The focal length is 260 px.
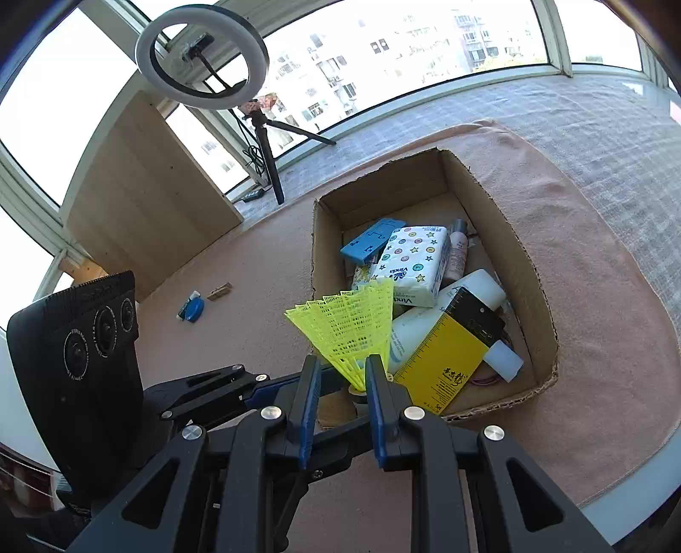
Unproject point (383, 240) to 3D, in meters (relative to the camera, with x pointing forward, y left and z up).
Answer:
(0.274, -0.045, 0.059)

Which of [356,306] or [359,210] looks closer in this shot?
[356,306]

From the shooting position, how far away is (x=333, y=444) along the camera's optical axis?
0.302 ft

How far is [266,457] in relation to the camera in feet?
0.20

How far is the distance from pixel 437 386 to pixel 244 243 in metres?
0.43

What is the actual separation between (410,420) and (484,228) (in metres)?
0.21

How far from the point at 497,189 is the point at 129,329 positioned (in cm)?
36.9

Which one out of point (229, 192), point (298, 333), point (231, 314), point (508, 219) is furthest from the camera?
point (229, 192)

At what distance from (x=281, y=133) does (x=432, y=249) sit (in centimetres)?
53.8

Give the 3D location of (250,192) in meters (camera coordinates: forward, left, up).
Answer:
(0.583, 0.222, 0.251)

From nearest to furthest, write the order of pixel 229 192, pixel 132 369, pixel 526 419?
pixel 132 369 < pixel 526 419 < pixel 229 192

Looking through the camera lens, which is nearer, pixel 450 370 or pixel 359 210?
pixel 450 370

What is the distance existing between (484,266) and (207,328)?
418mm

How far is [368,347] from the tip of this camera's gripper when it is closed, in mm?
16

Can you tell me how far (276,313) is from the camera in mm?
336

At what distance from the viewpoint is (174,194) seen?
1.547 ft

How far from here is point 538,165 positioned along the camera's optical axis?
240mm

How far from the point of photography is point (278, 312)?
336mm

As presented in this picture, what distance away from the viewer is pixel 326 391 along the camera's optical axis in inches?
5.47

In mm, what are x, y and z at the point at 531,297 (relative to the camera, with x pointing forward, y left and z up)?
(150, -134, -2)

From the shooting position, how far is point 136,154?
1.261ft

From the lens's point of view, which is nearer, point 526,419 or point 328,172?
point 526,419

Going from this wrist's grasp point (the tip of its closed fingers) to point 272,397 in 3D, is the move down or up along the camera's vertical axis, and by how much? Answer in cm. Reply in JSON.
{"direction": "down", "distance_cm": 1.8}

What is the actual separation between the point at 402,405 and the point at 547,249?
0.23 meters

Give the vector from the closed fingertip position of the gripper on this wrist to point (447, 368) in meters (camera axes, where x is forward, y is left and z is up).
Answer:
(0.052, -0.078, -0.018)

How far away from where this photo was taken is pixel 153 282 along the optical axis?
652 millimetres

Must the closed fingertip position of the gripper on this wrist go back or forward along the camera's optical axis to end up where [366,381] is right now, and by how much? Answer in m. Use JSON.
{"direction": "back", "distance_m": 0.028}
